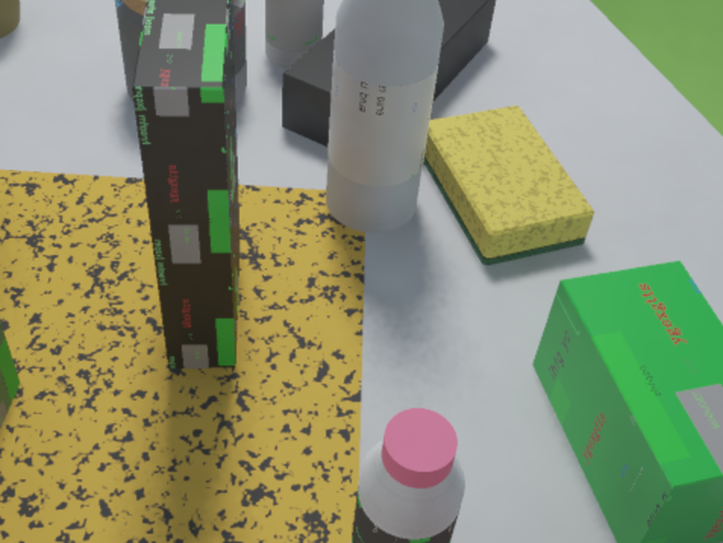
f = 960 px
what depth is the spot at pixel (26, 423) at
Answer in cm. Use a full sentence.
From where the picture was taken, the spot at pixel (26, 423) is about 50.1 cm away.

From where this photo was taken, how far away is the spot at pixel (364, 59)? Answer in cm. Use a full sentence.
The spot at pixel (364, 59) is at a depth of 51.7 cm.

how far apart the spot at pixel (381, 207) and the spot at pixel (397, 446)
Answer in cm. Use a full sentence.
The spot at pixel (381, 207) and the spot at pixel (397, 446) sit about 23.4 cm from each other.

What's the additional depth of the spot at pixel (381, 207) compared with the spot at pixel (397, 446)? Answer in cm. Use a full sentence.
Compared with the spot at pixel (397, 446), the spot at pixel (381, 207) is farther from the lens by 20.6 cm.

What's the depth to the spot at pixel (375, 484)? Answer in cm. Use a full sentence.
The camera is separated from the spot at pixel (375, 484) by 40.2 cm.

